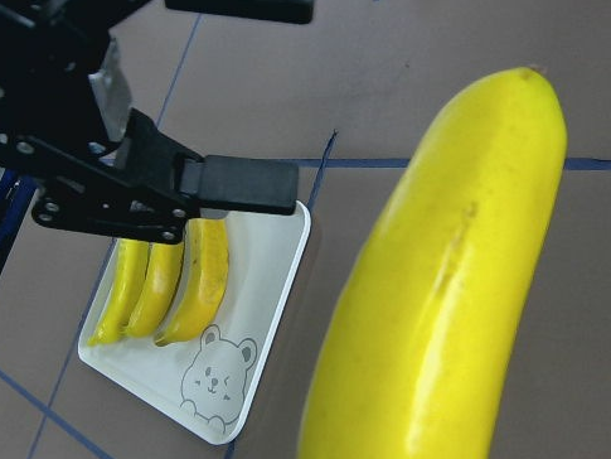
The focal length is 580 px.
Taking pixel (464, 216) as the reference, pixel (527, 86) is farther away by 2.4 cm.
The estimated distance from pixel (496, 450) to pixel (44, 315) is 80.5 cm.
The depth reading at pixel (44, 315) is 97.9 cm.
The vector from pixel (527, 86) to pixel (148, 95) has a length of 93.5 cm.
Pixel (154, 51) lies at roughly 105.6 cm from the camera.
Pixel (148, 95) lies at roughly 100.9 cm from the camera.
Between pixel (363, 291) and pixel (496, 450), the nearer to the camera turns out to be pixel (363, 291).
